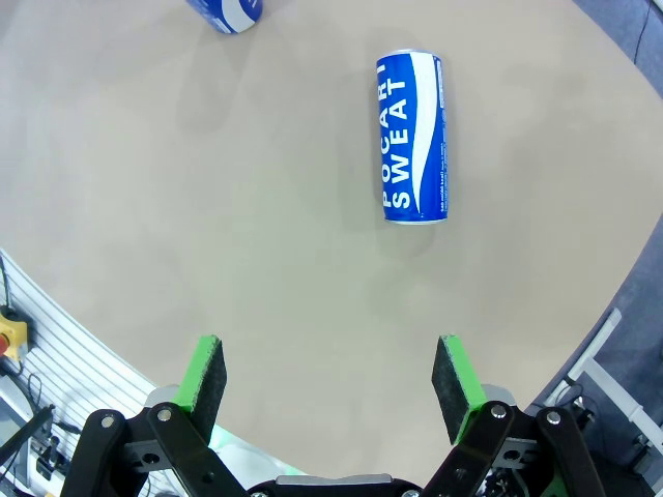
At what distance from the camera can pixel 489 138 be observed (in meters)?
0.30

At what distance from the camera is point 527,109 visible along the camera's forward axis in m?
0.29

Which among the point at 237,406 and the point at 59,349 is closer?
the point at 237,406

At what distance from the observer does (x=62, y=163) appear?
0.32 metres

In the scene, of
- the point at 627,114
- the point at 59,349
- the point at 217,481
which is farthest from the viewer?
the point at 59,349

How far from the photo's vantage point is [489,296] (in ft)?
1.10

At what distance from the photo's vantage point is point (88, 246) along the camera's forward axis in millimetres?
343

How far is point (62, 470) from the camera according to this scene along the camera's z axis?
0.59 metres

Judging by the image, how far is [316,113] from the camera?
0.30m

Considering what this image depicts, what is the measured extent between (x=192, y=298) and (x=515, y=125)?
1.141 feet

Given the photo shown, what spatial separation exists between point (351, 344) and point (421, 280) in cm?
9.0

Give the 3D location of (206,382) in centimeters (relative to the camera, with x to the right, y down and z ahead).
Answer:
(-3.9, 3.9, 10.6)

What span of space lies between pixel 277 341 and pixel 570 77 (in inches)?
15.37

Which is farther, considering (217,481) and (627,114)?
(627,114)

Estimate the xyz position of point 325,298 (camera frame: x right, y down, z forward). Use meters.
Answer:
(-0.006, 0.039, 0.341)

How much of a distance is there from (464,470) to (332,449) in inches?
14.22

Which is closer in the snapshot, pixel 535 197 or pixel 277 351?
pixel 535 197

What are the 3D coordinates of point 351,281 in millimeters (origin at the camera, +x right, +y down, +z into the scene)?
(18, 22, 336)

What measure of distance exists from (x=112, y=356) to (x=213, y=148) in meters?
0.42

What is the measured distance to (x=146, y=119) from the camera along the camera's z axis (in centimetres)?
31.1

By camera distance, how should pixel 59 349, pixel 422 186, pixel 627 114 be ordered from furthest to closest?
pixel 59 349
pixel 627 114
pixel 422 186

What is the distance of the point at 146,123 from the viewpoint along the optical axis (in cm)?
31.2

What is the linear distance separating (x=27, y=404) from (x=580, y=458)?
0.87 m
